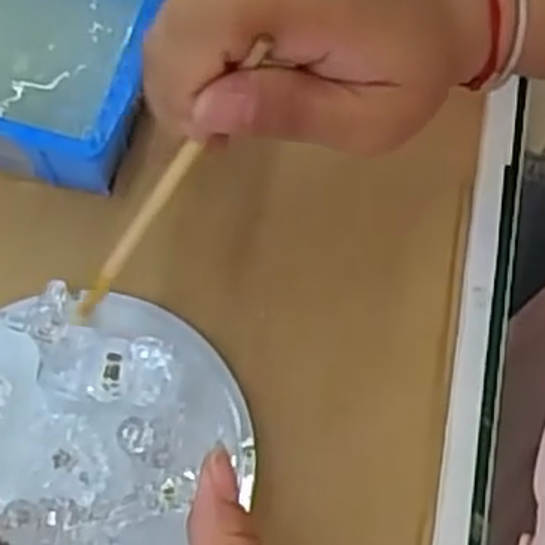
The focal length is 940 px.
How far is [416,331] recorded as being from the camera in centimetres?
38.1

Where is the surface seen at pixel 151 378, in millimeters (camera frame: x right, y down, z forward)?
(-45, 39, 349)

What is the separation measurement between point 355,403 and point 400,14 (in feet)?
0.54

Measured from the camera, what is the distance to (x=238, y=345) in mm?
371

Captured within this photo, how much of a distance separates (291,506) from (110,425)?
7.2 cm

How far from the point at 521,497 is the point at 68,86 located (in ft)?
0.84

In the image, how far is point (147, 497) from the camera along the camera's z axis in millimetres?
325

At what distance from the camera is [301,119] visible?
0.26 metres

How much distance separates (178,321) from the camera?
367 millimetres

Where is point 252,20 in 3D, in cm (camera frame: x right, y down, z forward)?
(-0.5, -6.4, 23.5)

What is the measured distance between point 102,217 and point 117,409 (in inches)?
3.43

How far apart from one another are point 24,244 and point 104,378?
0.271 ft

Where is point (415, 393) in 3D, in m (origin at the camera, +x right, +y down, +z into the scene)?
(0.056, 0.047, 0.372)

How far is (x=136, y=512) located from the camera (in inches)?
12.65

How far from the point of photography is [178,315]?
0.37 m

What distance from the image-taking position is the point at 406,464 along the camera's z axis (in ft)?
1.18

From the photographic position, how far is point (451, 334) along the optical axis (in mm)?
381
